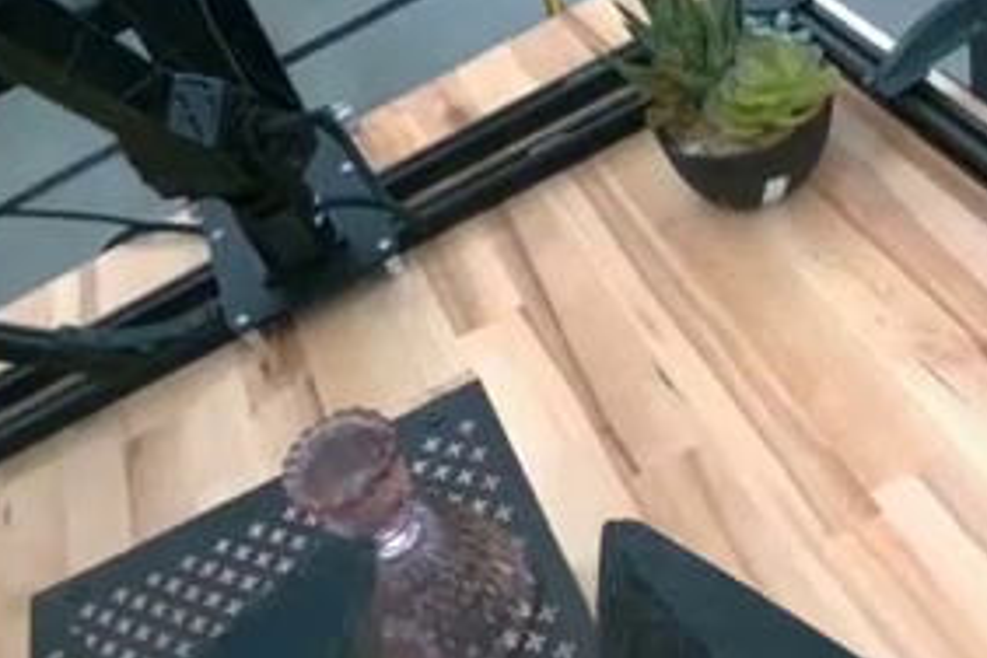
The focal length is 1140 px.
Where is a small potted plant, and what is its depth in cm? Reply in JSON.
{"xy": [729, 75], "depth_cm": 64.0}
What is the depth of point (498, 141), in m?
0.807
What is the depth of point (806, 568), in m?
0.514
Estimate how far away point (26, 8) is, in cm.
56.0
